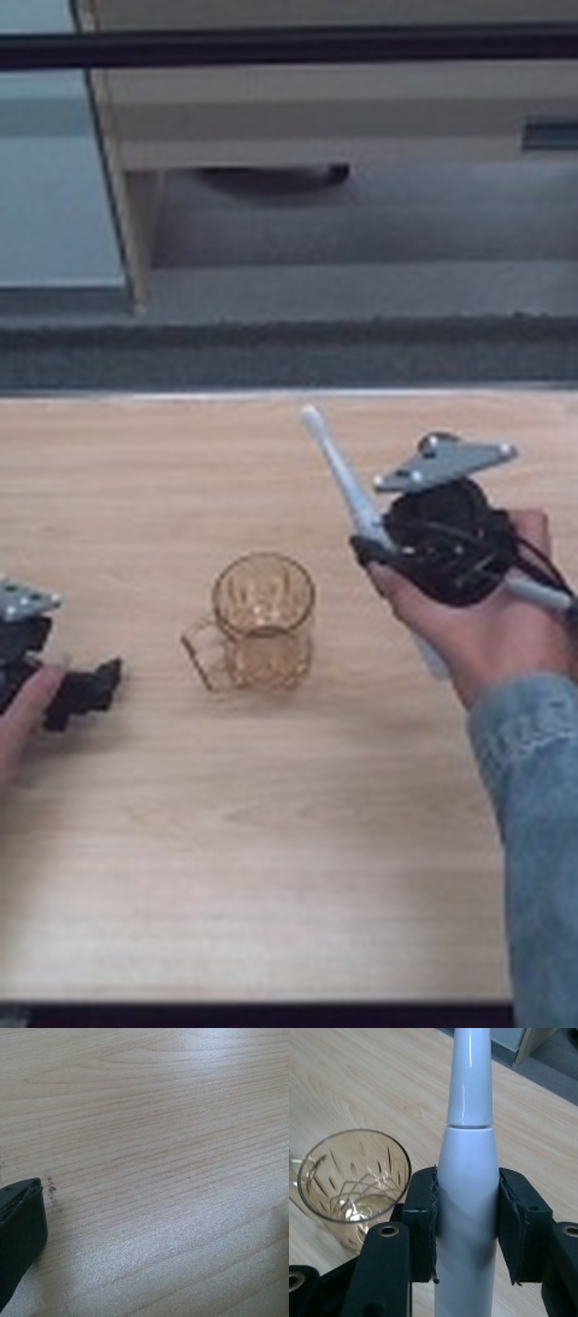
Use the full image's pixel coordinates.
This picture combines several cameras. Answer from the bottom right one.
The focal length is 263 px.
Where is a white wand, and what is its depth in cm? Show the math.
Position in the image: (466, 1159)
Endpoints: (437, 1171), (497, 1173)
Span in the image = √((497 − 437)² + (1173 − 1171)²) = 60 px
Real span ≈ 2.1 cm
Distance from the camera = focal length × real span / span in the image = 263 × 2.1 / 60 = 9.2 cm
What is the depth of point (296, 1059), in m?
0.395
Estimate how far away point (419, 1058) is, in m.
0.425
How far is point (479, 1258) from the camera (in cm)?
9.4
